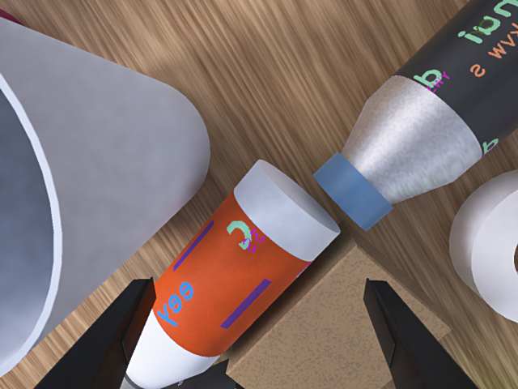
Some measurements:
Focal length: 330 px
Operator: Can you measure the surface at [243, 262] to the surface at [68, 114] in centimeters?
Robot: 8 centimetres
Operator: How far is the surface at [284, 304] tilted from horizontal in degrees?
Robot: 90 degrees
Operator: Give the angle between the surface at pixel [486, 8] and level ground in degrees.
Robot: 56 degrees
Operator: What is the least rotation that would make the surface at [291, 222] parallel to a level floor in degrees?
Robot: 2 degrees
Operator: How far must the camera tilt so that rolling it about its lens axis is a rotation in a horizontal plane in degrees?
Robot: 14 degrees
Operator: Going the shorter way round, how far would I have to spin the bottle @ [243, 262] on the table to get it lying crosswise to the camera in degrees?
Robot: 50 degrees
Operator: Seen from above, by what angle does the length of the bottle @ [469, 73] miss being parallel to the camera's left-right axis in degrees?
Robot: 45 degrees
